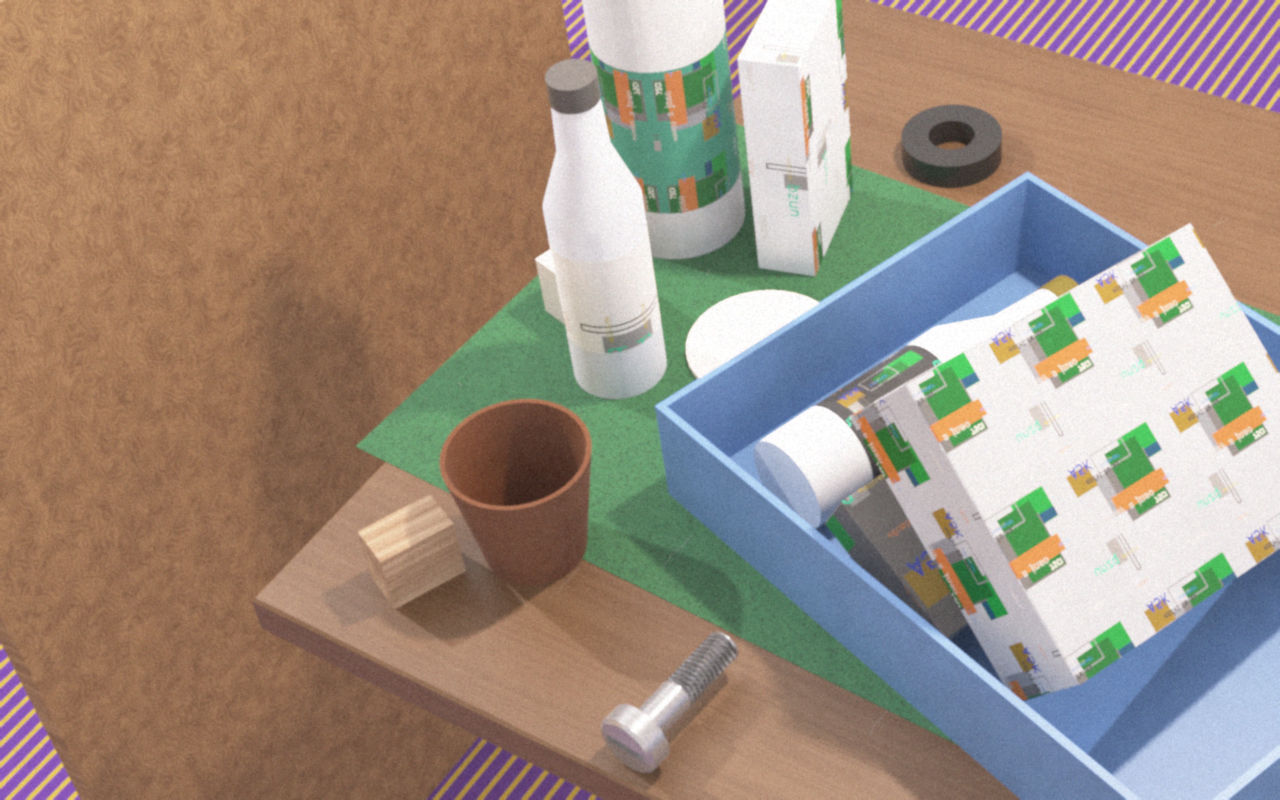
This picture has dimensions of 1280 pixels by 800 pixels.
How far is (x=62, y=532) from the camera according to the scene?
156.0cm

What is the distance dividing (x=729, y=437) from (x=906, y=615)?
221 millimetres

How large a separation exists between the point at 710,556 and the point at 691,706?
0.109 meters

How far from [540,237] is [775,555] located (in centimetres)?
79.8

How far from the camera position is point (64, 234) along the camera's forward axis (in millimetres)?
1463

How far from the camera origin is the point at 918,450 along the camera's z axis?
110.4 centimetres

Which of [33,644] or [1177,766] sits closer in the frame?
[1177,766]

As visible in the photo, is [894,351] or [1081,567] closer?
[1081,567]

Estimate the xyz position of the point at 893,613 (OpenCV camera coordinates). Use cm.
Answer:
(13.3, 11.2, 113.6)

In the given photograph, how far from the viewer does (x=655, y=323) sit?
135.1cm

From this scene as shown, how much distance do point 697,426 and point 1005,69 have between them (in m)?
0.448

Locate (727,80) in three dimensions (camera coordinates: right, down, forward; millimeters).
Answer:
(56, -206, 1395)

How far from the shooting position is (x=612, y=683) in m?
1.211

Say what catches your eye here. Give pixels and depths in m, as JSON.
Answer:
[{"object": "box", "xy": [796, 131], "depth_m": 1.349}, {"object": "block", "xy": [412, 551], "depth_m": 1.249}]

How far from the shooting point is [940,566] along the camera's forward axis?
3.716ft

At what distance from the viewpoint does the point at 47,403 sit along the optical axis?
150.3 centimetres

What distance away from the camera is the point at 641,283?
4.324 feet

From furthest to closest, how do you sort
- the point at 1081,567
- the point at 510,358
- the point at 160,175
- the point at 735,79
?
1. the point at 735,79
2. the point at 160,175
3. the point at 510,358
4. the point at 1081,567
